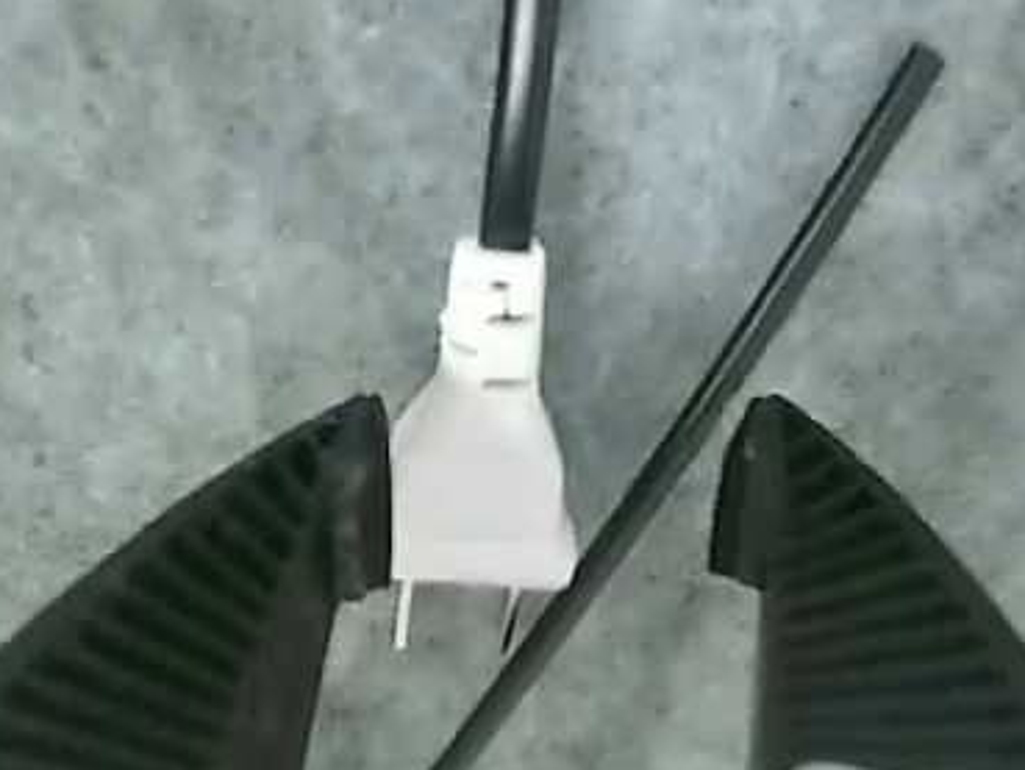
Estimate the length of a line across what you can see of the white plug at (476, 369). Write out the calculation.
Real size ~ 3.9 cm
Edge pixels: (471, 240), (485, 584)
Apparent size = sqrt((485 - 471)**2 + (584 - 240)**2) = 344 px
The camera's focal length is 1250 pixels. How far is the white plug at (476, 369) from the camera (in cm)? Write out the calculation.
Distance = focal length * real size / apparent size = 1250 * 3.9 / 344 = 14.2 cm
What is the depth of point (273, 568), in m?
0.10
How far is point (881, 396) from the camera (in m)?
0.16
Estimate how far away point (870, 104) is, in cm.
14.1
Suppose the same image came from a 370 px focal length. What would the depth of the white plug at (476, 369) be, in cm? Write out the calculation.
Distance = focal length * real size / apparent size = 370 * 3.9 / 344 = 4.2 cm
